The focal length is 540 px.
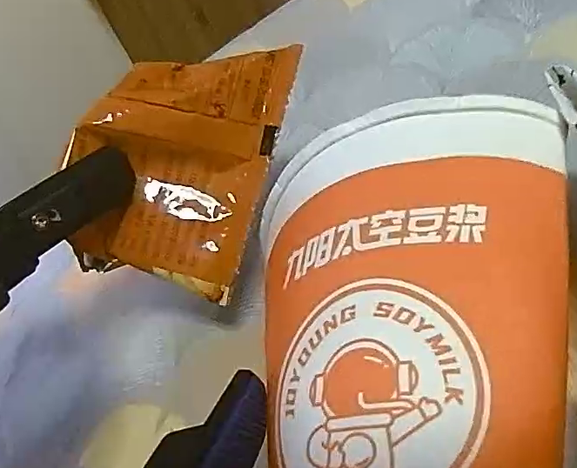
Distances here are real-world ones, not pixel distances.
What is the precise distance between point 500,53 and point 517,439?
0.179 m

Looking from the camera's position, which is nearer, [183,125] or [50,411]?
[183,125]

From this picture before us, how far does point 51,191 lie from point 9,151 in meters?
0.461

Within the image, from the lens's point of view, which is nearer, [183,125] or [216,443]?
[216,443]

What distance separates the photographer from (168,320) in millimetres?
196

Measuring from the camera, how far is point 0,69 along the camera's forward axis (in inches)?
19.72

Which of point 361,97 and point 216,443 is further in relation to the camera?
point 361,97

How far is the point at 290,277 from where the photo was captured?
12.0cm

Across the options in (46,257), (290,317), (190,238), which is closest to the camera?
(290,317)

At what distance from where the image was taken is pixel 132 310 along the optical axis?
0.208 meters

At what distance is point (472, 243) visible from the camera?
0.099m

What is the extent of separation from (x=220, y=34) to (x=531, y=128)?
1.523 feet

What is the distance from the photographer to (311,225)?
0.121 m

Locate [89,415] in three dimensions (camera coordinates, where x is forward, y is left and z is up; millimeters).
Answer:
(186, 79, -66)

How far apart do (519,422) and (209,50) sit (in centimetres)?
53.2

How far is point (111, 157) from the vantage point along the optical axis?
0.544 feet

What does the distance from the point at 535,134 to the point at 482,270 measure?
0.038 meters

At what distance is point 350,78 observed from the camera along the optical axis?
9.56 inches

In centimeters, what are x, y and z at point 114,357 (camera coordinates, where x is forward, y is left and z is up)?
(19.7, 6.9, -4.6)

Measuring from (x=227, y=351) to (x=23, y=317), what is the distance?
135 millimetres

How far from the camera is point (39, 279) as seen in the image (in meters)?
0.257

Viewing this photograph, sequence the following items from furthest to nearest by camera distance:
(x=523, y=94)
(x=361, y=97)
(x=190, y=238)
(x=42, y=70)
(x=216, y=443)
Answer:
(x=42, y=70), (x=361, y=97), (x=523, y=94), (x=190, y=238), (x=216, y=443)

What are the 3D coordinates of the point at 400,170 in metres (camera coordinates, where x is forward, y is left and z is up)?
(0.112, -0.024, 0.014)
